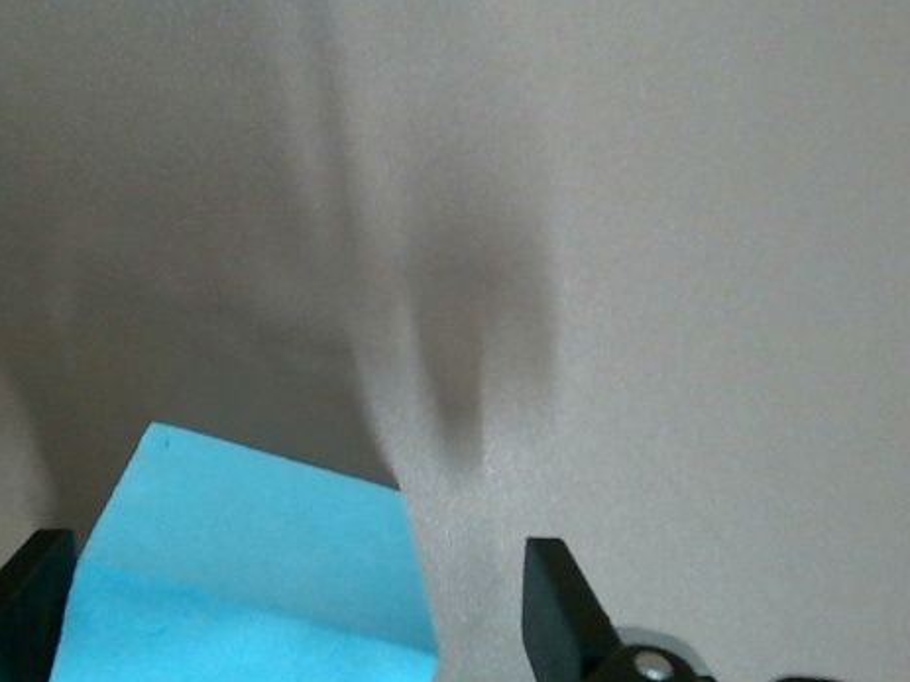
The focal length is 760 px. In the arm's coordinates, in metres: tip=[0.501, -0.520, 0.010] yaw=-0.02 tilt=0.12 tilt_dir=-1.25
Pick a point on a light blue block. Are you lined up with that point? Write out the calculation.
Light blue block: at (236, 610)
Spot straight below the gripper: (302, 575)
Gap right in the image ≈ -0.008 m
Gap up in the image ≈ 0.021 m (measured parallel to the ground, though from here the point appears below the landing spot)
Image right, in the arm's axes = (cos(yaw), sin(yaw)) = (cos(-0.02), sin(-0.02)) = (1.000, -0.020)
Image up, in the arm's axes = (-sin(yaw), cos(yaw)) = (0.020, 1.000)
Move = gap right × image right + gap up × image up = -0.008 × (1.000, -0.020) + 0.021 × (0.020, 1.000) = (-0.008, 0.021) m
New position = tip + move = (0.501, -0.520) + (-0.008, 0.021) = (0.493, -0.499) m
Length of the move = √((-0.008)² + 0.021²) = 0.022 m
Lined up (within 0.02 m)? 0.022 ≥ 0.02, so no
